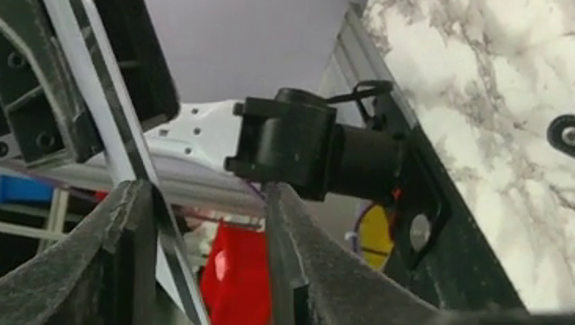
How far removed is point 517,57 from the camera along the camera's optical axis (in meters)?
0.47

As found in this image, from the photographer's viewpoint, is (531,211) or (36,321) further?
(531,211)

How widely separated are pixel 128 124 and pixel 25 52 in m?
0.05

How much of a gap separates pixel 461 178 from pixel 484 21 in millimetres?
120

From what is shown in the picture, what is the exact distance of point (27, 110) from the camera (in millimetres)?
234

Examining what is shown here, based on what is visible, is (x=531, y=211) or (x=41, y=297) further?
(x=531, y=211)

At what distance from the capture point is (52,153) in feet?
0.76

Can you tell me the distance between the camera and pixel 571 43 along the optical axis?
419mm

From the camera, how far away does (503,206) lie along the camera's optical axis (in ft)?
1.52

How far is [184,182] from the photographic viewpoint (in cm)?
83.6

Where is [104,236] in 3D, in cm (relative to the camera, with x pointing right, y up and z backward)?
(-2.9, -1.1, -10.6)

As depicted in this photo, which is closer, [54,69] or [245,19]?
[54,69]

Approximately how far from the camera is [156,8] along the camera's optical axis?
0.80m

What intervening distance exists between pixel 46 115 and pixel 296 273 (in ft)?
0.56

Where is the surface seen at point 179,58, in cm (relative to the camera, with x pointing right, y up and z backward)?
(-13.6, 13.0, -83.8)

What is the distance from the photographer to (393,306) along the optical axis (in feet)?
0.26

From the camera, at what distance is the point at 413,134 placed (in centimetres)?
60.2

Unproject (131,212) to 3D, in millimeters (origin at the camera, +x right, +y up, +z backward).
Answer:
(-27, -9, -118)

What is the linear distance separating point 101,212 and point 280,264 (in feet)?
0.12

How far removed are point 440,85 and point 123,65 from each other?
1.245 ft

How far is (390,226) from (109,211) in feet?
1.67

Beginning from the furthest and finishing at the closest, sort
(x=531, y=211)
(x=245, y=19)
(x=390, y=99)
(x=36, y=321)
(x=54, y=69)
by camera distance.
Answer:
1. (x=245, y=19)
2. (x=390, y=99)
3. (x=531, y=211)
4. (x=54, y=69)
5. (x=36, y=321)

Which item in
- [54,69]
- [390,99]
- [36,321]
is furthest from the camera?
[390,99]
